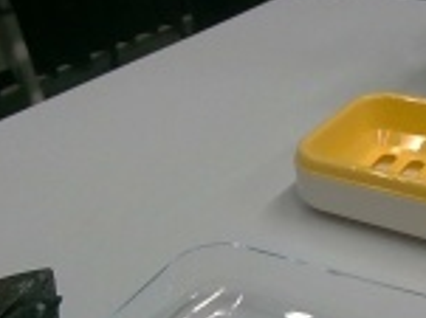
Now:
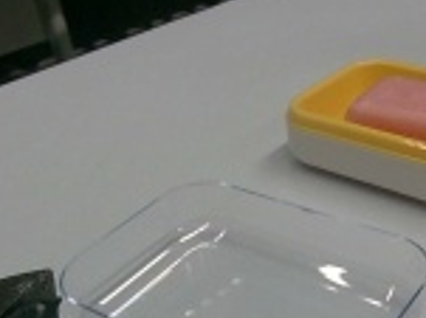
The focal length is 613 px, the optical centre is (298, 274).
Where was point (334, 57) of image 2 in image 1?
[327, 87]
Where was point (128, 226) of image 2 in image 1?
[136, 300]
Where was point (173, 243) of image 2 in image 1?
[185, 313]
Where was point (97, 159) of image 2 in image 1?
[87, 213]
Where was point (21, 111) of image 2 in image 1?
out of view
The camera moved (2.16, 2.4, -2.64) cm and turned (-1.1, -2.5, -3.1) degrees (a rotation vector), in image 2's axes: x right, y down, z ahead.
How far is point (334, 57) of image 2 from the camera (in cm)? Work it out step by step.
Same point in image 1: (327, 87)
Lens distortion: small
Corrected for the turn = (327, 87) rotated by (1.1, 2.5, 3.1) degrees = (365, 76)
Shift in x = 365 - 334 = 31 px
Pixels from centre = 365 - 298 = 67 px
Depth = (focal length × move right - pixels from centre × move ahead) / shift = (613 × 2.16 - 67 × (-2.64)) / 31 = (1324.08 - (-176.88)) / 31 = 1500.96 / 31 = 48.4 cm
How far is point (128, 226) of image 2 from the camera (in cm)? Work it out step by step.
Same point in image 1: (136, 300)
Lens distortion: small
Corrected for the turn = (136, 300) rotated by (1.1, 2.5, 3.1) degrees = (164, 280)
Shift in y = 280 - 226 = 54 px
Pixels from centre = 280 - 274 = 6 px
Depth = (focal length × move down - pixels from centre × move ahead) / shift = (613 × 2.4 - 6 × (-2.64)) / 54 = (1471.2 - (-15.84)) / 54 = 1487.04 / 54 = 27.5 cm
